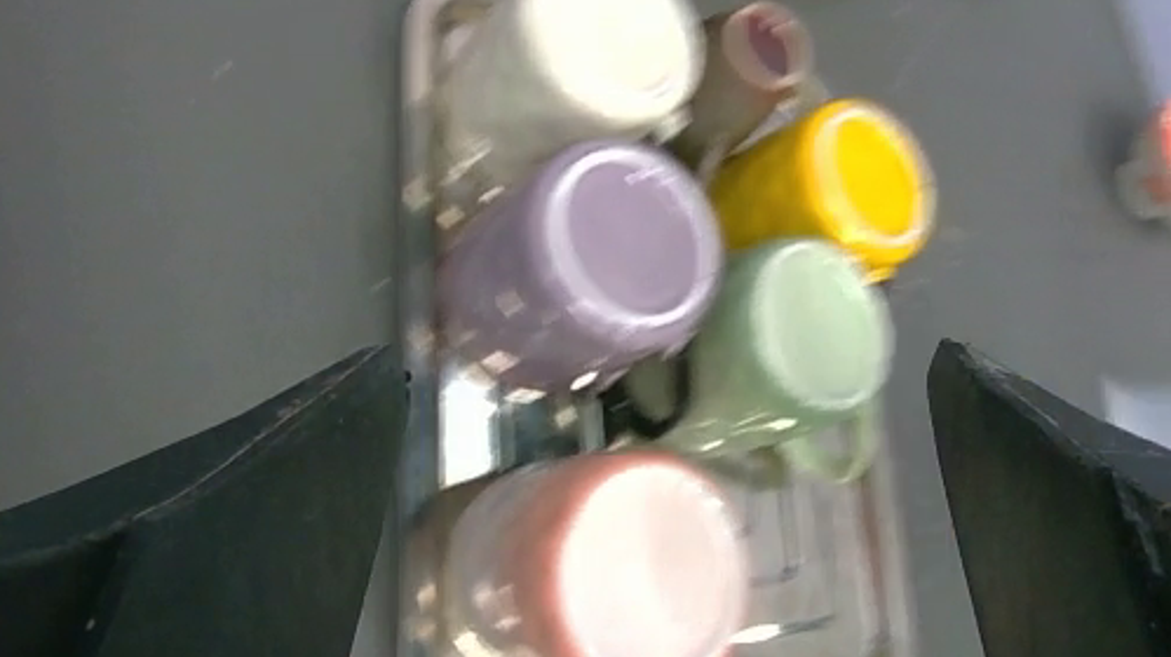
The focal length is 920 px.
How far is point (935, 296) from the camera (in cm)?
55.9
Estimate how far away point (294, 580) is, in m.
0.11
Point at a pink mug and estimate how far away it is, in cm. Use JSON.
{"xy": [594, 578], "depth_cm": 29.1}
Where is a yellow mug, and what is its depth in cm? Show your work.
Position in the image: (841, 177)
Edge pixels: (785, 128), (868, 278)
Size in the image = sqrt((868 - 785)^2 + (278 - 128)^2) = 171 px
Physical size ≈ 7.9 cm
Depth = focal length * physical size / size in the image = 920 * 7.9 / 171 = 42.5 cm
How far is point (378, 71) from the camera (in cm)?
40.4
